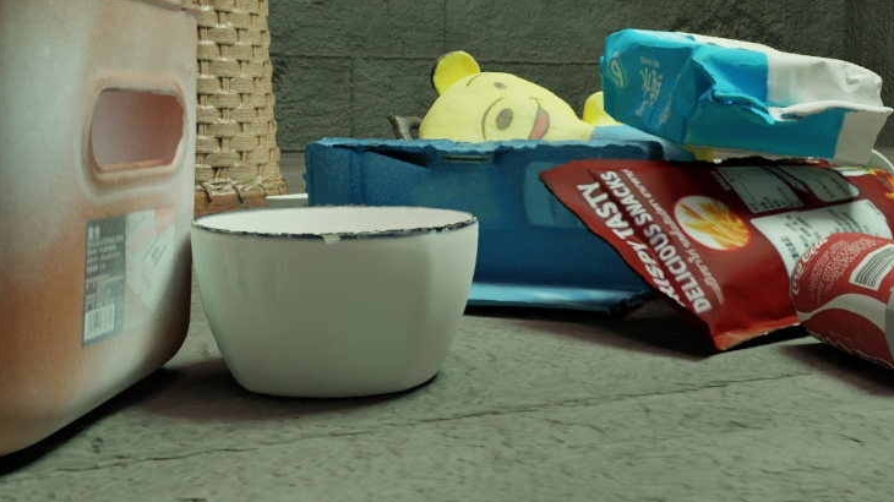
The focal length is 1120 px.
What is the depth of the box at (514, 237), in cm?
65.0
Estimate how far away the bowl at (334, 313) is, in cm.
45.7
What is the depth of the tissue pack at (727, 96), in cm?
66.9
